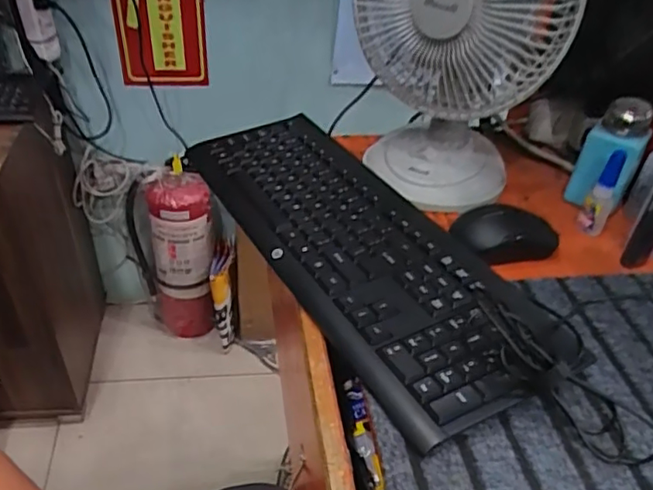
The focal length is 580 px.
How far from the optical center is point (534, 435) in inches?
15.03

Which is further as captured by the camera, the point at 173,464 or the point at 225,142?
the point at 173,464

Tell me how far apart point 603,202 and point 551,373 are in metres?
0.245

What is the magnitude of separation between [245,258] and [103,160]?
0.418 m

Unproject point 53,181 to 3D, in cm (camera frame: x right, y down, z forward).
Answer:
(-63.9, -13.9, 136.2)

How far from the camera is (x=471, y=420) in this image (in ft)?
1.224

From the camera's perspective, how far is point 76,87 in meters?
1.558

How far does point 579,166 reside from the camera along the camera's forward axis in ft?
1.968

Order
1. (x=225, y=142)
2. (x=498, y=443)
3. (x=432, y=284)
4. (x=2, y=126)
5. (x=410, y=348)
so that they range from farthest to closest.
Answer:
(x=2, y=126) > (x=225, y=142) > (x=432, y=284) > (x=410, y=348) > (x=498, y=443)

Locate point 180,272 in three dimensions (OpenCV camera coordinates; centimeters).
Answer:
(-36.6, 7.5, 143.2)

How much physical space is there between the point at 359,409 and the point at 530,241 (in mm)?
224

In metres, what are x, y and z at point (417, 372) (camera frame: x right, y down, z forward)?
(0.063, 0.091, 0.399)

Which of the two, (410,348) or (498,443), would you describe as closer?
(498,443)

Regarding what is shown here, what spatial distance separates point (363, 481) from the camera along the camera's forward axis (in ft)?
1.632

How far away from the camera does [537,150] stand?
2.313 ft

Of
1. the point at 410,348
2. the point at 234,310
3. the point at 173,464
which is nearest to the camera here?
the point at 410,348

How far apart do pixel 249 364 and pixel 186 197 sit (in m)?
0.439

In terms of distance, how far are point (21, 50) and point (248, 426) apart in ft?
3.407

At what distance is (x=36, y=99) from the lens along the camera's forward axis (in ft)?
3.778

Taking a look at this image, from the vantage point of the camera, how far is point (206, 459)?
4.316ft

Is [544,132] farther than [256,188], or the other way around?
[544,132]

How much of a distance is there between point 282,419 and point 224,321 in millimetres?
282

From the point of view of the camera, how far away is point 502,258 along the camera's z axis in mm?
529
